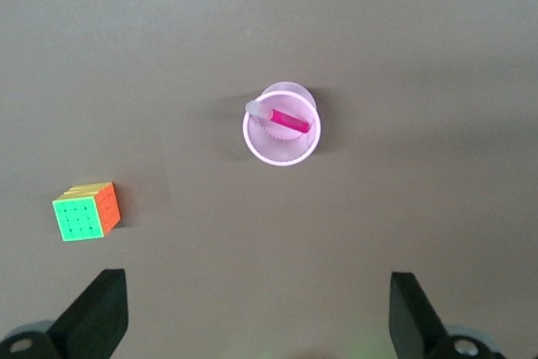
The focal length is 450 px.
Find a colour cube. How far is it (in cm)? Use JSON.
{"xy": [87, 211], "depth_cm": 59.9}
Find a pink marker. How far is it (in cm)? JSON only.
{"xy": [253, 107], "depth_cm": 50.5}
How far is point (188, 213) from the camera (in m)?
0.658
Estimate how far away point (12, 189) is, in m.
0.662
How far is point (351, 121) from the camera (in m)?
0.615
